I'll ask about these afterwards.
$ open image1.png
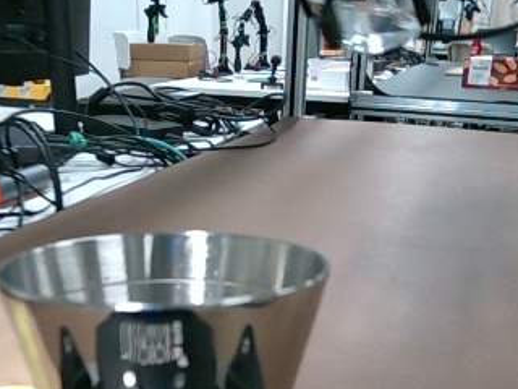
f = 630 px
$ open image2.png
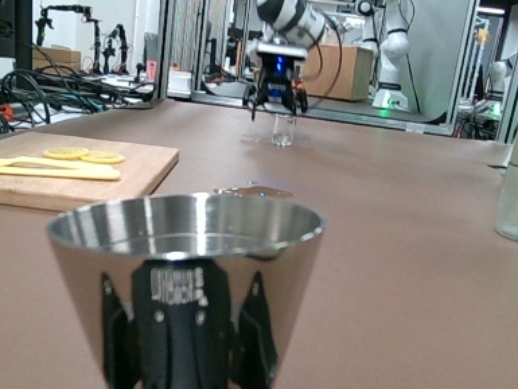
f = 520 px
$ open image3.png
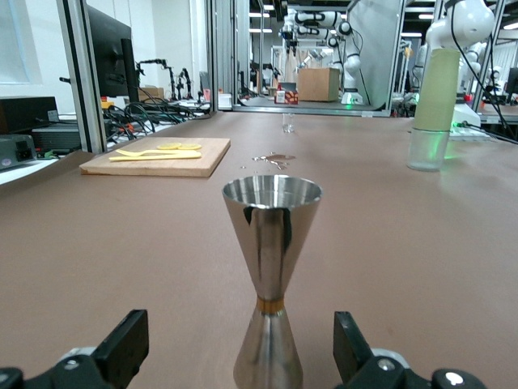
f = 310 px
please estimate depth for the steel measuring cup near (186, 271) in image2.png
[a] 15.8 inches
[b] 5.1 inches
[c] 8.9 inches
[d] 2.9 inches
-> d
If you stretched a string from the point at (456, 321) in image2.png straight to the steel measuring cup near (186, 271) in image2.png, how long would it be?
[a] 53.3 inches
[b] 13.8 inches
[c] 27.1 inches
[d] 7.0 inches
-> b
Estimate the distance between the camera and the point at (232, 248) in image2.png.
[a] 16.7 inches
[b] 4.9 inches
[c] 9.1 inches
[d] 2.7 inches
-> b
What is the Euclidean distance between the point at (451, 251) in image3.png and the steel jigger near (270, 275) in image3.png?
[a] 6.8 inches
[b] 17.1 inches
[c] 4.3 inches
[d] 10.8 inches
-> d
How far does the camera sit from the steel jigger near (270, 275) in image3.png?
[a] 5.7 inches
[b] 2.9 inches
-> a
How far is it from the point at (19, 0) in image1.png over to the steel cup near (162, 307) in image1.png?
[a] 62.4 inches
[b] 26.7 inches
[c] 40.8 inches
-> c
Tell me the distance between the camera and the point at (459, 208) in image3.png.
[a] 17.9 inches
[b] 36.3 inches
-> a
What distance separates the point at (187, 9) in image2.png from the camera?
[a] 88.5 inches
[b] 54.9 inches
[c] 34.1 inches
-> a
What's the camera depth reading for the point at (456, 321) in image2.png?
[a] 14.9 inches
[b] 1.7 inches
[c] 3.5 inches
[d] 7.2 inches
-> a
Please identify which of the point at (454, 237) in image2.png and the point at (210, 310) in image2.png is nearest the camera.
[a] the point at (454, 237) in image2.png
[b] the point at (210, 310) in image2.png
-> b
